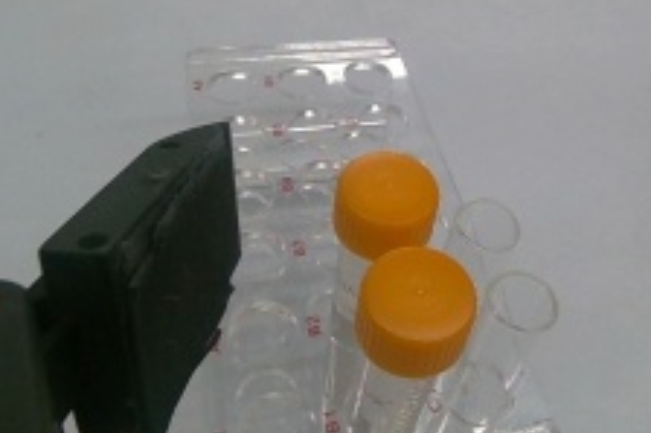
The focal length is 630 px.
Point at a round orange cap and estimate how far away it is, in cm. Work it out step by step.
Position in the image: (419, 292)
Endpoints: (415, 248), (415, 376)
Size in the image = 376 - 248 = 128 px
Real size ≈ 2.2 cm
Distance = focal length × real size / size in the image = 630 × 2.2 / 128 = 10.8 cm
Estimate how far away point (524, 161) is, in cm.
31.1
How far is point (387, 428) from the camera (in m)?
0.14
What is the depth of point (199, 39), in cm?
34.9
